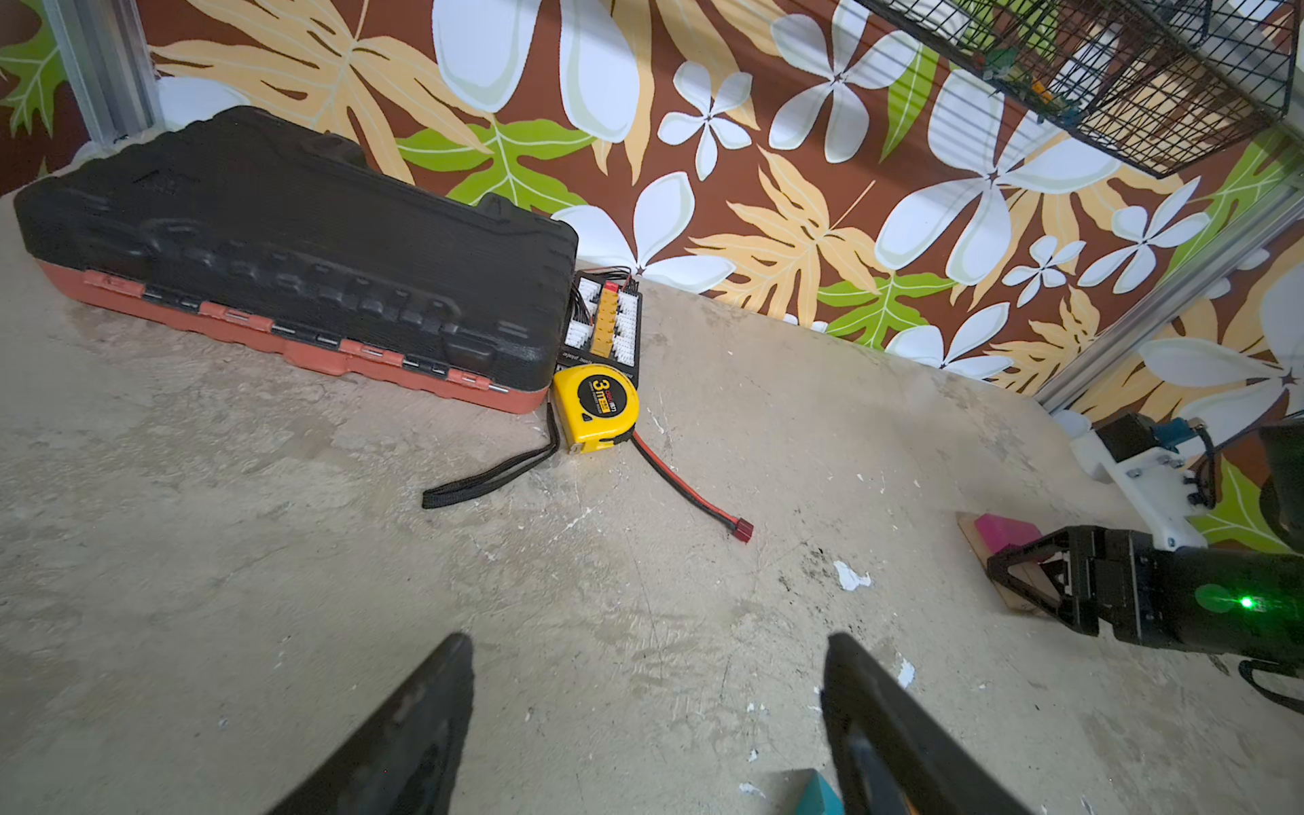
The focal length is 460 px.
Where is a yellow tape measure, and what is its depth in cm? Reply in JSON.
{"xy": [595, 397], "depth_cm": 31.3}
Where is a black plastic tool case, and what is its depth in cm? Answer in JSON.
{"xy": [242, 225], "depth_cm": 25.4}
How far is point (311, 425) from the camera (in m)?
0.254
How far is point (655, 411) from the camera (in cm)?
37.0
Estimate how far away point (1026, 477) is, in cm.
53.3
